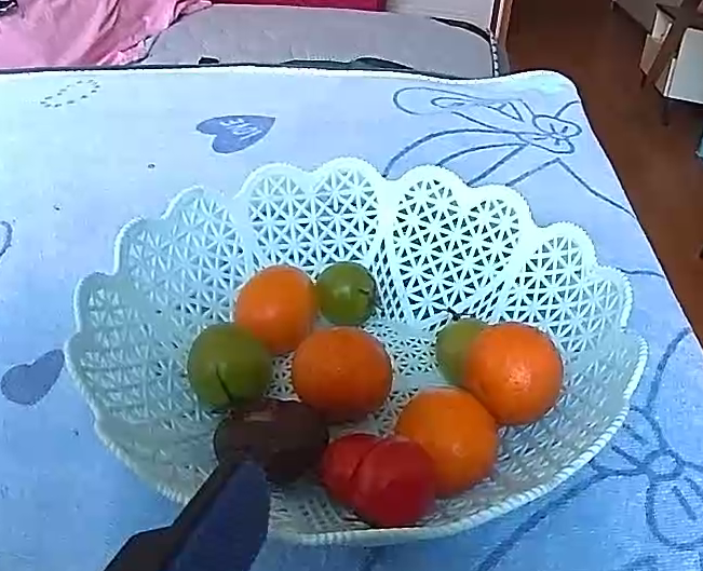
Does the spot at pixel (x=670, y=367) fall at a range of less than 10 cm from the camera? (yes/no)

no

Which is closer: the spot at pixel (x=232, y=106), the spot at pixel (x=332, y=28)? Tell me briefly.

The spot at pixel (x=232, y=106), it seems.

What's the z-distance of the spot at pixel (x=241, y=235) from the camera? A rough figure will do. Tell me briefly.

Somewhere near 32 cm.

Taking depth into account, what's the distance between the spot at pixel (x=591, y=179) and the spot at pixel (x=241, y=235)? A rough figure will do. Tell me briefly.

26 cm or so.

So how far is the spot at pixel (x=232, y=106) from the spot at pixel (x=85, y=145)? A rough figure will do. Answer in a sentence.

I'd say 13 cm.

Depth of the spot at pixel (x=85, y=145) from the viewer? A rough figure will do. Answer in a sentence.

It's 49 cm away.

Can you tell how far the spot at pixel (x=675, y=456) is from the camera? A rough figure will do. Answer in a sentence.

The camera is 25 cm from the spot at pixel (x=675, y=456).

